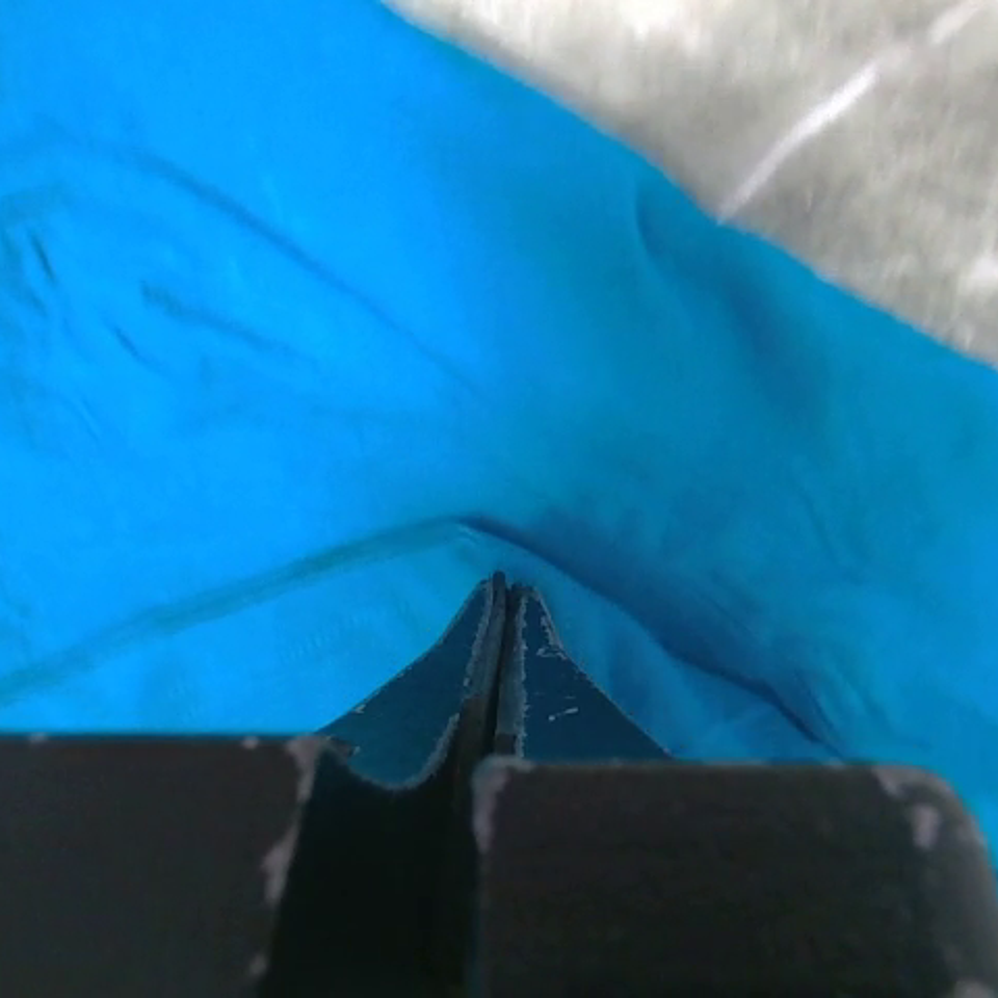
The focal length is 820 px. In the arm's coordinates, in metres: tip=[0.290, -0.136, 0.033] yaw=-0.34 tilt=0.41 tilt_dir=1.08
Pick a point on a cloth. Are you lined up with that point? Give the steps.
Cloth: pixel (290, 327)
Where the gripper would land: (509, 543)
Error right in the image ≈ -0.038 m
Error up in the image ≈ 0.046 m
Image right, in the arm's axes = (cos(yaw), sin(yaw)) = (cos(-0.34), sin(-0.34)) = (0.943, -0.333)
Image up, in the arm's axes = (-sin(yaw), cos(yaw)) = (0.333, 0.943)
Move = error right · image right + error up · image up = -0.038 · (0.943, -0.333) + 0.046 · (0.333, 0.943) = (-0.021, 0.056) m
Goal = tip + move = (0.290, -0.136) + (-0.021, 0.056) = (0.269, -0.080) m
Distance to move = √((-0.021)² + 0.056²) = 0.060 m
Lined up (within 0.02 m)? 0.060 ≥ 0.02, so no
